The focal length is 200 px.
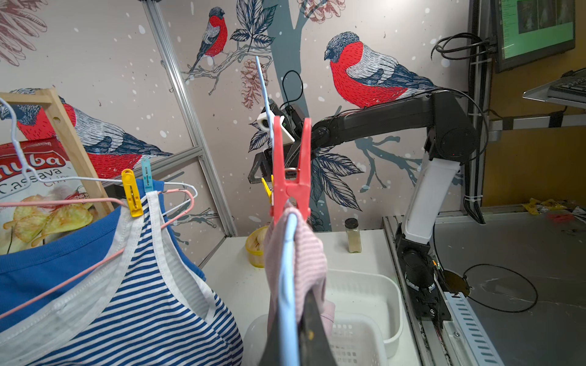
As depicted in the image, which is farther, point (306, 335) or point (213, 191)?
point (213, 191)

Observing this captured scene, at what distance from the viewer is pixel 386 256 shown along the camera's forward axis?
665 millimetres

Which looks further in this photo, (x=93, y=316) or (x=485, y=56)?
(x=485, y=56)

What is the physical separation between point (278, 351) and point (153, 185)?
38.7cm

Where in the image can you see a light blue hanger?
(289, 285)

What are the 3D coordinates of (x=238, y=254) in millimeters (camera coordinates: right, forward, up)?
(-221, 857, -294)

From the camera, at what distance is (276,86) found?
30.15 inches

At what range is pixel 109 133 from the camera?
611 mm

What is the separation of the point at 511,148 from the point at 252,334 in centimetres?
92.8

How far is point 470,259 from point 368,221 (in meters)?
0.348

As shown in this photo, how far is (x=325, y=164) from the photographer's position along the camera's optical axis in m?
0.831

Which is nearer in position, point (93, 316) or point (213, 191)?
point (93, 316)

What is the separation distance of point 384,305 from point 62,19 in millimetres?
1067

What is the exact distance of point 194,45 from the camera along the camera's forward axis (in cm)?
78.0

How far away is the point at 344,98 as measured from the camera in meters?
0.729

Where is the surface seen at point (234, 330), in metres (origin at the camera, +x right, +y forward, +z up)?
(-0.096, 0.349, -0.240)

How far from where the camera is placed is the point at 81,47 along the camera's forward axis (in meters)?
0.564

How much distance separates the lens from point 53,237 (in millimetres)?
375
